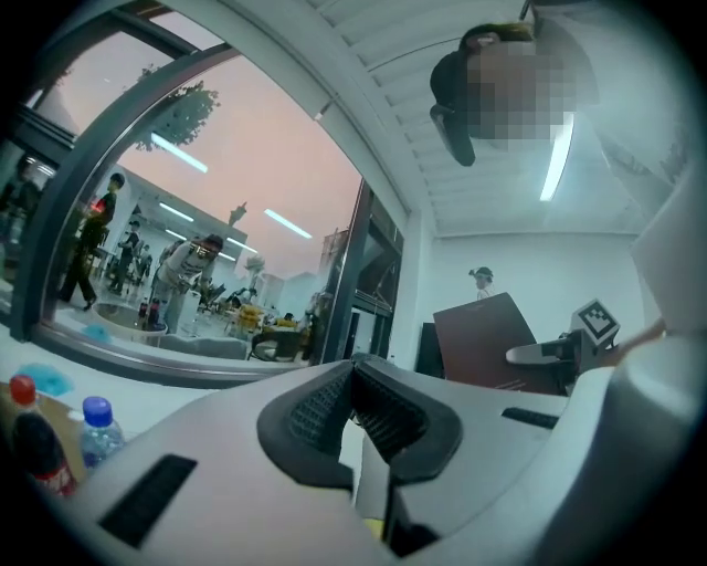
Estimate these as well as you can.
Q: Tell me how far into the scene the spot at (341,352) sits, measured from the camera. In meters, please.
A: About 1.230 meters.
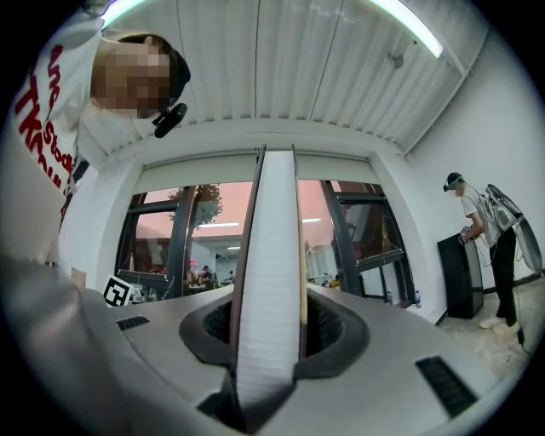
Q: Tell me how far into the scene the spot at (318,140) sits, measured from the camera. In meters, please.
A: About 1.531 meters.
